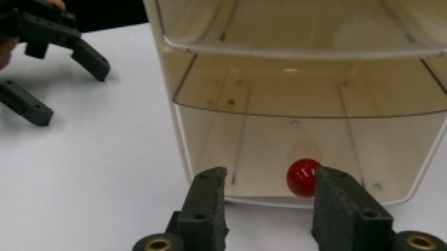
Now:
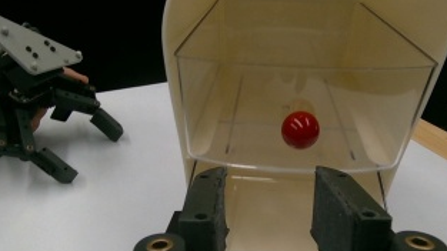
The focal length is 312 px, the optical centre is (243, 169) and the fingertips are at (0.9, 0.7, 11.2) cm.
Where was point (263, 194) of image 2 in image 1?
[277, 129]
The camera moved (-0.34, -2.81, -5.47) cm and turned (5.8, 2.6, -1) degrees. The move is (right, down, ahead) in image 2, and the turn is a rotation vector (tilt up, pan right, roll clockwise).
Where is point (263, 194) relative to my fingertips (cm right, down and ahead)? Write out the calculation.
Match in image 1: (277, 129)
Lens distortion: small
Without the rotation = (277, 129) rotated by (-5.8, -2.6, 1) degrees = (263, 161)
Disparity in y = 161 - 194 = -33 px
Pixels from centre = 161 - 169 = -8 px
Depth = (focal length * move down - pixels from centre * move ahead) / disparity = (312 * (-2.81) - (-8) * (-5.47)) / (-33) = (-876.72 - 43.76) / (-33) = -920.48 / (-33) = 27.9 cm
Right of the camera = (x - centre x) * depth / focal length = (263 - 243) * 27.9 / 312 = 1.8 cm
Down from the camera = (y - centre y) * depth / focal length = (194 - 169) * 27.9 / 312 = 2.2 cm
Offset = (right, down, depth) - fingertips = (1.8, 2.2, 27.9) - (0.9, 0.7, 11.2) = (0.9, 1.5, 16.7) cm
If I closed now, would that point be between the fingertips? no
